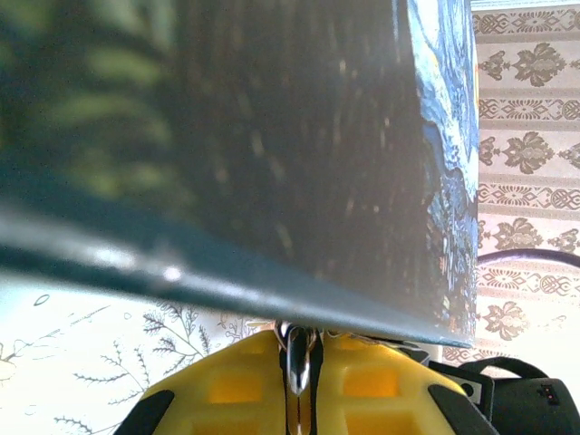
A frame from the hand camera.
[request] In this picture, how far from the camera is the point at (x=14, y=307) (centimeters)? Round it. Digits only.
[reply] 9
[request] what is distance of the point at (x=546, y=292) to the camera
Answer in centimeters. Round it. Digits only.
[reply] 57
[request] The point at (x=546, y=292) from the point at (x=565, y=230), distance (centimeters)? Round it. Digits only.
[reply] 10
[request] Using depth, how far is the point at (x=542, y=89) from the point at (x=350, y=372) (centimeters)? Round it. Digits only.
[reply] 67
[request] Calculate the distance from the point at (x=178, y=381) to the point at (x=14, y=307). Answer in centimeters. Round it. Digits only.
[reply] 5
